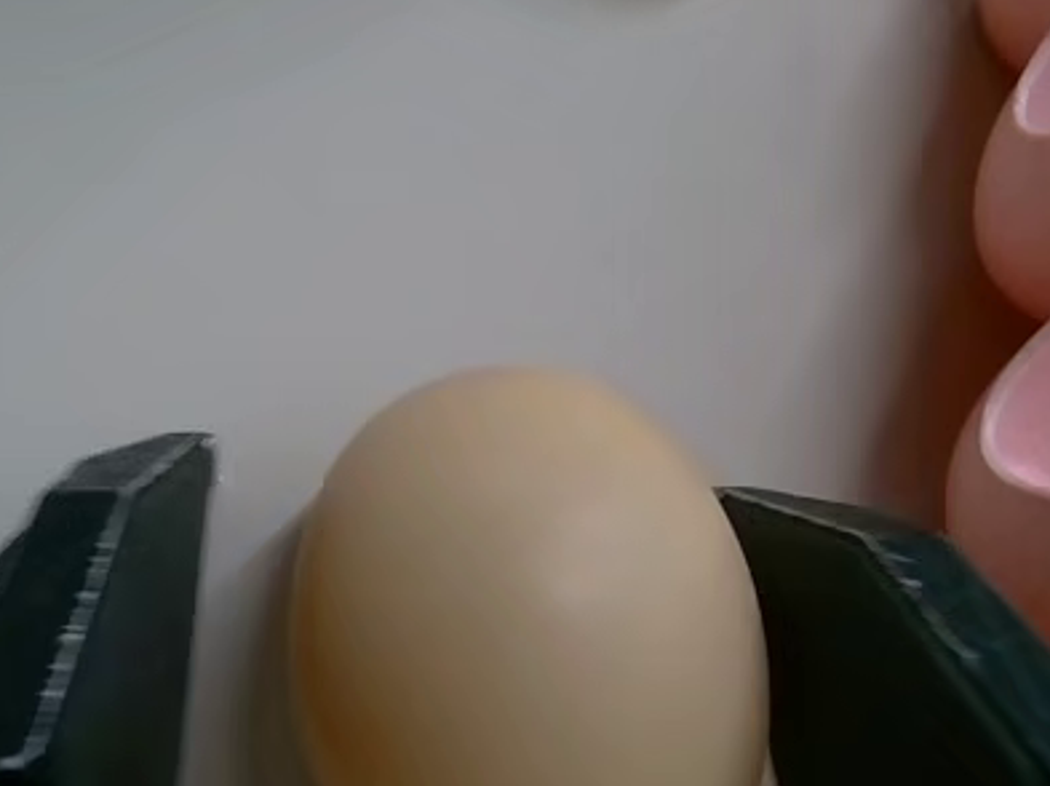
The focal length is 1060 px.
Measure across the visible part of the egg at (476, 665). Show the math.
True size ≈ 3.7 cm
Edge pixels: (292, 665), (762, 665)
Size in the image = 762 - 292 = 470 px
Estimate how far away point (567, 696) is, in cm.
7.3
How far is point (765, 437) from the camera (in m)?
0.120
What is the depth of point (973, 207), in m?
0.133
